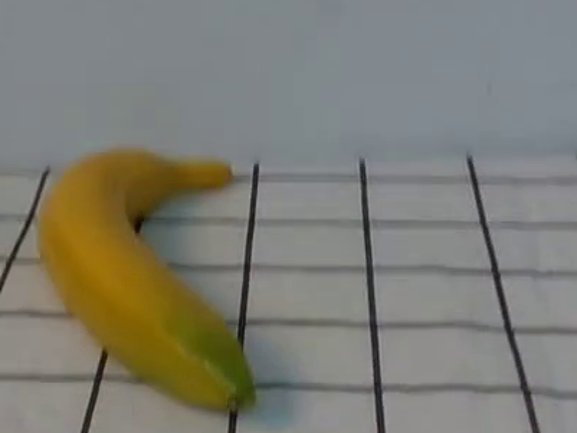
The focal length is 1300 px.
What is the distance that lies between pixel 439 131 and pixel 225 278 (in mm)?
133

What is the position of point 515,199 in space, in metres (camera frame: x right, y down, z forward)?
(0.092, -0.007, 0.551)

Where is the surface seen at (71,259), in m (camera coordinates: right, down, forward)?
(-0.077, 0.016, 0.461)

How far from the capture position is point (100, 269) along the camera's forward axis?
1.463ft

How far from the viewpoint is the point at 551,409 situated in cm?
42.5

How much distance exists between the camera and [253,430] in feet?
1.36

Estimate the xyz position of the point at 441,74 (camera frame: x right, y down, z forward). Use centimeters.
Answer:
(6.4, -6.0, 56.1)

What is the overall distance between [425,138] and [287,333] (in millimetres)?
148

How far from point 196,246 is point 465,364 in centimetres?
12.8

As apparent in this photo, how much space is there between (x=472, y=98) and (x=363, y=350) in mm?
157

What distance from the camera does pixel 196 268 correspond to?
50.7 centimetres

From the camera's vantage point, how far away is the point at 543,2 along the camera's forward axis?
1.781 feet

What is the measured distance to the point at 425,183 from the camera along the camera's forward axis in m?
0.57

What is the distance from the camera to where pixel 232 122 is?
574mm

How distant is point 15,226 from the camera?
542 mm

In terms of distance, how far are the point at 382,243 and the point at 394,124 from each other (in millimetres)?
74

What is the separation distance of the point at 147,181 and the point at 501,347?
166 mm

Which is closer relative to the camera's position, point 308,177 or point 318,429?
point 318,429

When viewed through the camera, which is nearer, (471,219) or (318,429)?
(318,429)

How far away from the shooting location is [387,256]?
51.2cm

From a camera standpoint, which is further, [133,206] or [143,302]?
[133,206]
